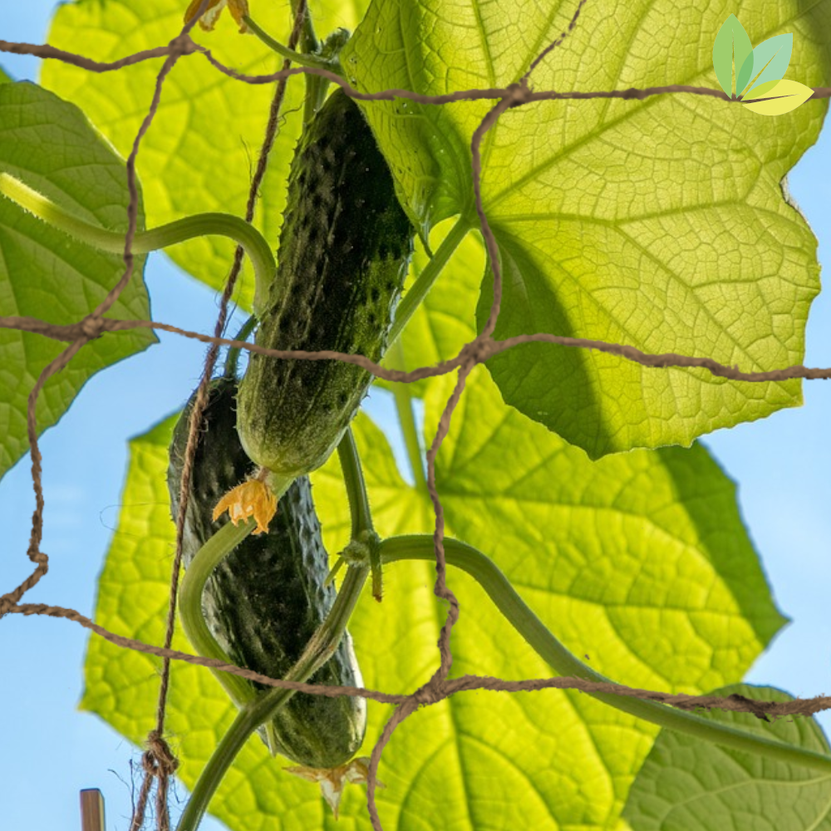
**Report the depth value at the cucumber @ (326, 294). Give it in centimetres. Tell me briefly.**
The depth of the cucumber @ (326, 294) is 53.8 cm.

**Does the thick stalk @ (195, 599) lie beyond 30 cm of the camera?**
Yep

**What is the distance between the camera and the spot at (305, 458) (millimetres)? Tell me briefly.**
The spot at (305, 458) has a depth from the camera of 540 mm.

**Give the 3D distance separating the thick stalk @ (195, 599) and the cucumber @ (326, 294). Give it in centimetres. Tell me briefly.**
A straight line from the thick stalk @ (195, 599) to the cucumber @ (326, 294) would be 10.7 cm long.

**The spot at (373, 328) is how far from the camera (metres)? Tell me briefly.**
From the lens, the spot at (373, 328) is about 0.551 m away.

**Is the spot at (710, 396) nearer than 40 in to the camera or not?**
Yep

